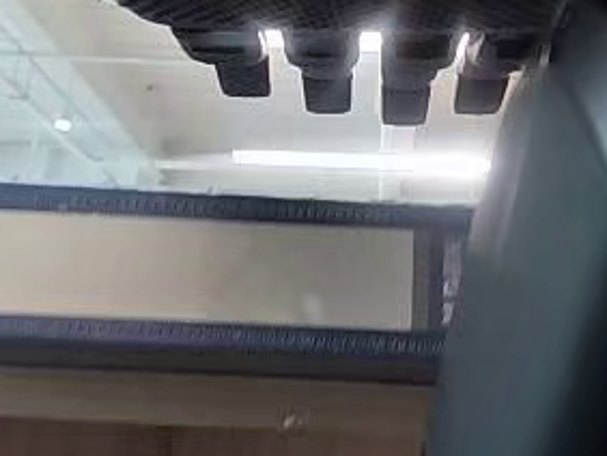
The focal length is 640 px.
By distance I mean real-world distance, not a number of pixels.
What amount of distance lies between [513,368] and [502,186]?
1.8cm

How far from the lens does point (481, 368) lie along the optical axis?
0.067 m

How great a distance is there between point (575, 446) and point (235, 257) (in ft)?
0.333

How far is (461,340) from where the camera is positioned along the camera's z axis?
0.074m

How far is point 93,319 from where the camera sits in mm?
145

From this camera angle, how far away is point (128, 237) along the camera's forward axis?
0.484ft

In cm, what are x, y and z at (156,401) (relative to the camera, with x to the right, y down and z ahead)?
(-4.7, 5.6, 22.2)

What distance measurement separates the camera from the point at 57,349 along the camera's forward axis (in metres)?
0.150

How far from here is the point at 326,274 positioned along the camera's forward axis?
0.466 feet

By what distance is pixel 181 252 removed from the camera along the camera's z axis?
0.479 ft

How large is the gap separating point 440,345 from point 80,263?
0.263ft

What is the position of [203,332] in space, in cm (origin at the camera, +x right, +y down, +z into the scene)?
(-2.1, 2.2, 14.1)

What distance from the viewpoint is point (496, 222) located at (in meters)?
0.065

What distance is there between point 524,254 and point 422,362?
0.279 feet

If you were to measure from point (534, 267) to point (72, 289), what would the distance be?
11.6 cm

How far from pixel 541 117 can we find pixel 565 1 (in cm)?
1.1

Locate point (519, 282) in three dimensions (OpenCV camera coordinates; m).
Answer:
(0.020, 0.005, 0.057)

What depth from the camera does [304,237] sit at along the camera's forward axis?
0.471ft
